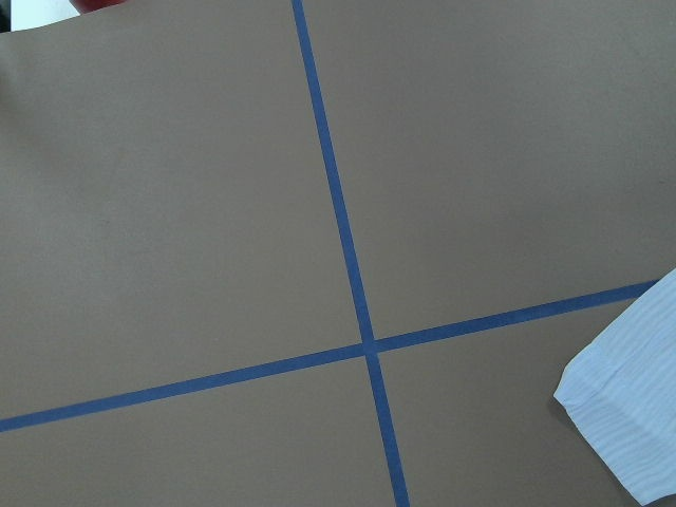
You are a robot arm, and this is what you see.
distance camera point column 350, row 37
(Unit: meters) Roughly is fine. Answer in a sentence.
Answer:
The camera is separated from point column 350, row 37 by 0.47 meters.
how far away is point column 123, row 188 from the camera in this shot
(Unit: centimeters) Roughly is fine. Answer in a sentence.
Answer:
The z-distance from the camera to point column 123, row 188 is 46 centimeters.
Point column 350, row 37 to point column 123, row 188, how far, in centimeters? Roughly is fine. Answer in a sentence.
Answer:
The vector from point column 350, row 37 to point column 123, row 188 has a length of 26 centimeters.
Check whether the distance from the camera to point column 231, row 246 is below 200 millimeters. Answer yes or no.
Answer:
No
